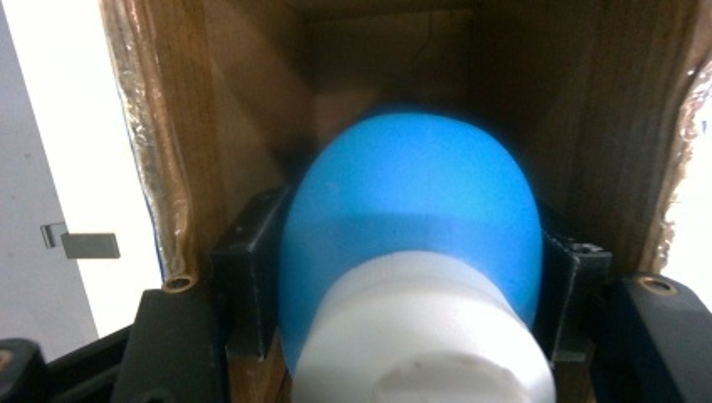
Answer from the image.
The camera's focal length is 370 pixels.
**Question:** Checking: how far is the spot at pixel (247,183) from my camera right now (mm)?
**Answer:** 92 millimeters.

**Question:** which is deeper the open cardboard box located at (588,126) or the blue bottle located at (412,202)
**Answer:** The open cardboard box.

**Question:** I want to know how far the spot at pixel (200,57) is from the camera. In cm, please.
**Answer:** 8.2 centimeters.

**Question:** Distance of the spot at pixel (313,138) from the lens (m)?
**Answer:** 0.214 meters.

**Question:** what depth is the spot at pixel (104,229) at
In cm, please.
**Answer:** 28.2 centimeters.

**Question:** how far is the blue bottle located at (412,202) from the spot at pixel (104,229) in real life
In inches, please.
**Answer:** 11.6 inches.

